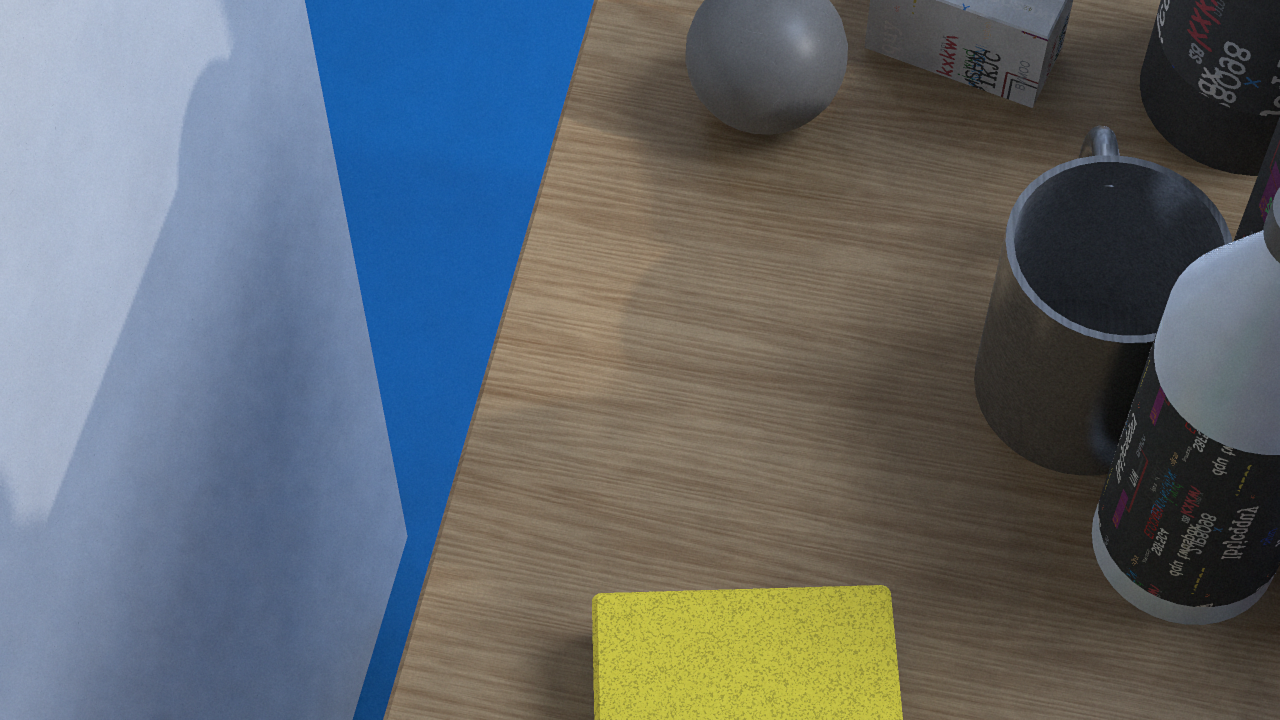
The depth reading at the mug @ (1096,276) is 91.4 cm.
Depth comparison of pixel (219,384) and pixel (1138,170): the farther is pixel (219,384).
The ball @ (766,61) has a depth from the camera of 92.6 cm.
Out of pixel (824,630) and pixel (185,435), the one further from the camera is pixel (185,435).
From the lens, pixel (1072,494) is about 88.7 cm away.
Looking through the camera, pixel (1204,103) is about 94.1 cm away.
